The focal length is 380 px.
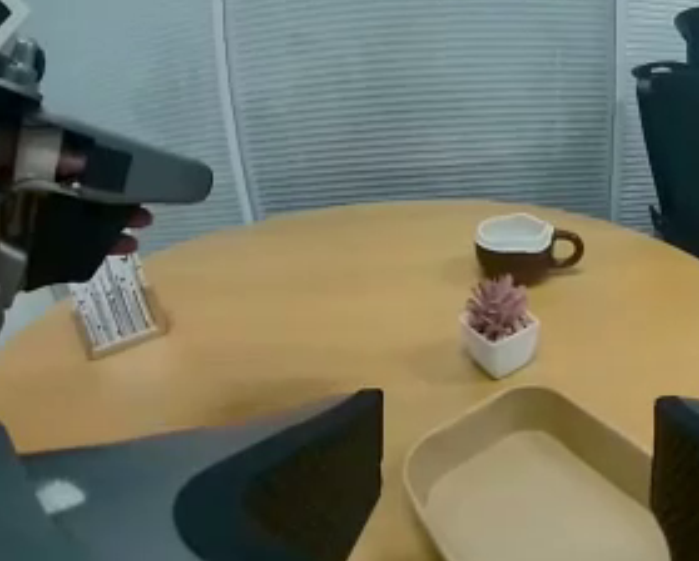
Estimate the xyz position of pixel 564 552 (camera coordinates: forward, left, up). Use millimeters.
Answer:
(157, -94, -147)

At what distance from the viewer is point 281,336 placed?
16.79 inches

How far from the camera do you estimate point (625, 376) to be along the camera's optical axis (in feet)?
0.805

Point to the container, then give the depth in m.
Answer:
[539,549], 0.164 m

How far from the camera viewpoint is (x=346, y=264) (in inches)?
22.50

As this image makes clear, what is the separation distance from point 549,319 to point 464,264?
0.172 meters

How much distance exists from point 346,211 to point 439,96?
38.7cm

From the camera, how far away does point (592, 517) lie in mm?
166

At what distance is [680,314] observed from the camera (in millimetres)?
280

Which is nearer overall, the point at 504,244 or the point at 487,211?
the point at 504,244

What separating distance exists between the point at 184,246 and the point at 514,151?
2.588 feet

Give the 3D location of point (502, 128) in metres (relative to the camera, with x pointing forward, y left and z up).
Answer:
(0.868, -0.369, 0.391)

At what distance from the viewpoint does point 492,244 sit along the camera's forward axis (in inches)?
15.98

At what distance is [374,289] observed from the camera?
48.5 cm

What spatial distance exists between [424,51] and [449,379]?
840 millimetres

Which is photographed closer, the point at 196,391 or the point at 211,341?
the point at 196,391

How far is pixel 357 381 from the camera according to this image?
0.336m

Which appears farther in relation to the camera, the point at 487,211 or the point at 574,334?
the point at 487,211
